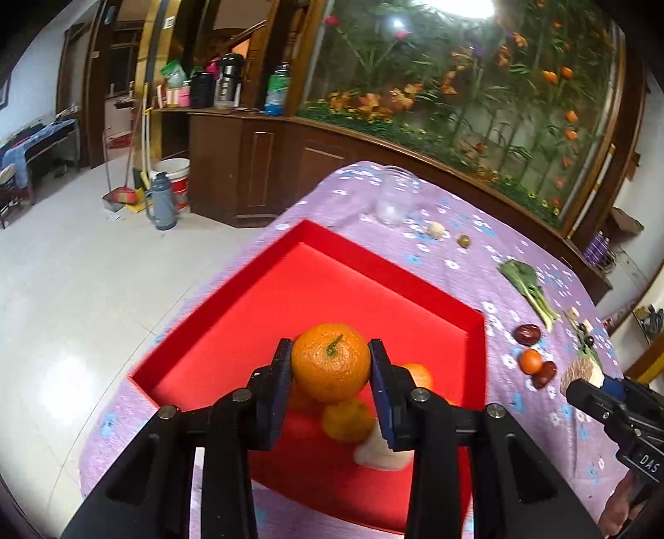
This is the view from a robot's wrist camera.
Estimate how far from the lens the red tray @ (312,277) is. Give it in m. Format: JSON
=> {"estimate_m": 0.259}
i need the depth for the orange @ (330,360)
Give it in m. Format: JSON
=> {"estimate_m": 0.096}
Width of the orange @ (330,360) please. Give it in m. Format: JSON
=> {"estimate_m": 0.033}
